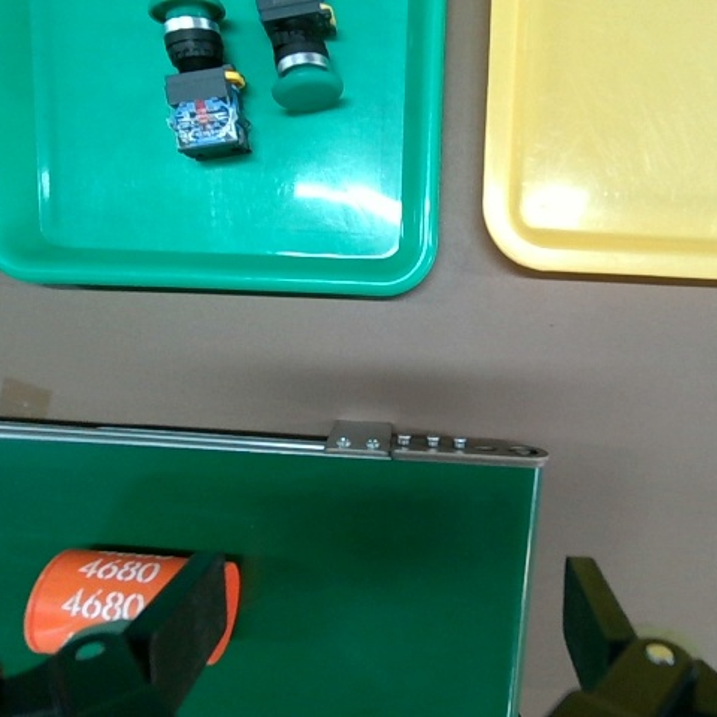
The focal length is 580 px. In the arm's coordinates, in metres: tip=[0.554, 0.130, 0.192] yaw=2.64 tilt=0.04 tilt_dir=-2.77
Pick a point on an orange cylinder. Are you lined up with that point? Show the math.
Orange cylinder: pixel (87, 589)
Spot straight below the gripper: (407, 458)
Gap right in the picture ≈ -0.156 m
Gap up in the picture ≈ -0.057 m
Picture right, in the arm's axes = (cos(yaw), sin(yaw)) = (cos(2.64), sin(2.64)) = (-0.877, 0.481)
Picture up, in the arm's axes = (-sin(yaw), cos(yaw)) = (-0.481, -0.877)
Move = gap right × picture right + gap up × picture up = -0.156 × (-0.877, 0.481) + (-0.057) × (-0.481, -0.877) = (0.164, -0.025) m
New position = tip + move = (0.554, 0.130) + (0.164, -0.025) = (0.718, 0.105) m
Length of the move = √(0.164² + (-0.025)²) = 0.166 m
Lined up (within 0.02 m)? 0.166 ≥ 0.02, so no
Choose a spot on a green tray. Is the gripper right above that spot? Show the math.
Green tray: pixel (91, 200)
Spot straight below the gripper: (407, 458)
Gap right in the picture ≈ -0.185 m
Gap up in the picture ≈ 0.142 m
Picture right, in the arm's axes = (cos(yaw), sin(yaw)) = (cos(2.64), sin(2.64)) = (-0.877, 0.481)
Picture up, in the arm's axes = (-sin(yaw), cos(yaw)) = (-0.481, -0.877)
Move = gap right × picture right + gap up × picture up = -0.185 × (-0.877, 0.481) + 0.142 × (-0.481, -0.877) = (0.094, -0.214) m
New position = tip + move = (0.554, 0.130) + (0.094, -0.214) = (0.648, -0.084) m
Length of the move = √(0.094² + (-0.214)²) = 0.234 m
Lined up (within 0.02 m)? 0.234 ≥ 0.02, so no
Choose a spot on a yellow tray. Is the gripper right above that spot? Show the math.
Yellow tray: pixel (675, 138)
Spot straight below the gripper: (407, 458)
Gap right in the picture ≈ 0.161 m
Gap up in the picture ≈ 0.175 m
Picture right, in the arm's axes = (cos(yaw), sin(yaw)) = (cos(2.64), sin(2.64)) = (-0.877, 0.481)
Picture up, in the arm's axes = (-sin(yaw), cos(yaw)) = (-0.481, -0.877)
Move = gap right × picture right + gap up × picture up = 0.161 × (-0.877, 0.481) + 0.175 × (-0.481, -0.877) = (-0.225, -0.076) m
New position = tip + move = (0.554, 0.130) + (-0.225, -0.076) = (0.329, 0.054) m
Length of the move = √((-0.225)² + (-0.076)²) = 0.237 m
Lined up (within 0.02 m)? 0.237 ≥ 0.02, so no
